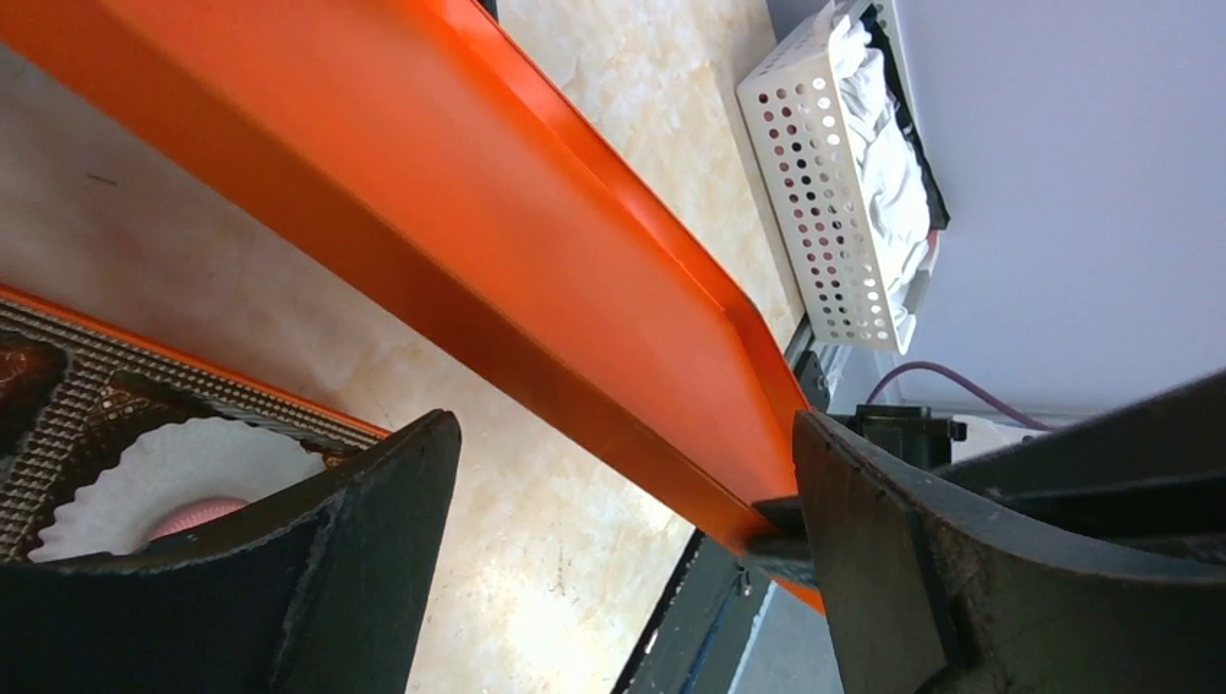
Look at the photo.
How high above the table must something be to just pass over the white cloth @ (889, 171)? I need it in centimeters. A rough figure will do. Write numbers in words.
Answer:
Ten centimetres
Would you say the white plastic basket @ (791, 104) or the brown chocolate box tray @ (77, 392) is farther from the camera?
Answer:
The white plastic basket
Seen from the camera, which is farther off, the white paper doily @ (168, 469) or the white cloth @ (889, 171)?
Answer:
The white cloth
